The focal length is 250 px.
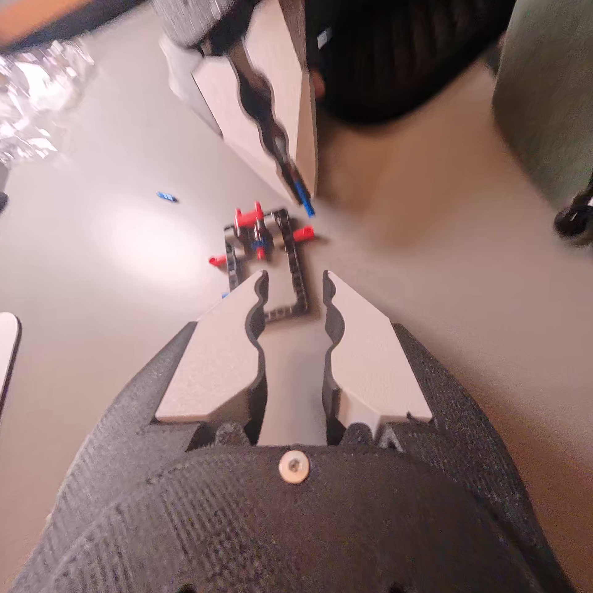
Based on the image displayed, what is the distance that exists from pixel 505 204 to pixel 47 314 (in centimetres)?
39.7

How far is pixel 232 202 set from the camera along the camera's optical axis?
0.228 meters

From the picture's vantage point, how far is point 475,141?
0.608 feet

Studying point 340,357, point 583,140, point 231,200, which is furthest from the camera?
point 231,200

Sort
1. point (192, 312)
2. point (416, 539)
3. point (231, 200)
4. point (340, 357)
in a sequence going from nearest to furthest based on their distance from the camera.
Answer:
point (416, 539)
point (340, 357)
point (192, 312)
point (231, 200)

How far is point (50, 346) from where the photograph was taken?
22.8 cm

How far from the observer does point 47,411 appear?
207mm

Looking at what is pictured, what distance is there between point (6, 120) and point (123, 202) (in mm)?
314

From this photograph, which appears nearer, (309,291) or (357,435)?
(357,435)

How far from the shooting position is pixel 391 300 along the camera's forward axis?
0.165 m

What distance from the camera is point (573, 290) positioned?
0.140 metres

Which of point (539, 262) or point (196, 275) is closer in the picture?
point (539, 262)

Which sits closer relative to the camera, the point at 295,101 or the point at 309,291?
the point at 295,101

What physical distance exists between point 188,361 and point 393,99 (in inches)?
9.59

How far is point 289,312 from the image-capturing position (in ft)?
0.572

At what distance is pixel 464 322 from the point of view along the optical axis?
15.0cm

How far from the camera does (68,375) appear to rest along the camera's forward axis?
21.3 centimetres

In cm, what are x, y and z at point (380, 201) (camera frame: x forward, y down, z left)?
(19.0, -7.3, -6.4)

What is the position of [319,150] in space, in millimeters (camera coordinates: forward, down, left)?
(221, -130, -21)

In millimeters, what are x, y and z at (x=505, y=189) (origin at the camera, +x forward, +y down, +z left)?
(169, -73, -141)

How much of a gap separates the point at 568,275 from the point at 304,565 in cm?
19.4

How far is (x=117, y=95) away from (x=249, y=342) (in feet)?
1.500

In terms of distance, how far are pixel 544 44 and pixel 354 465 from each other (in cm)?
22.1
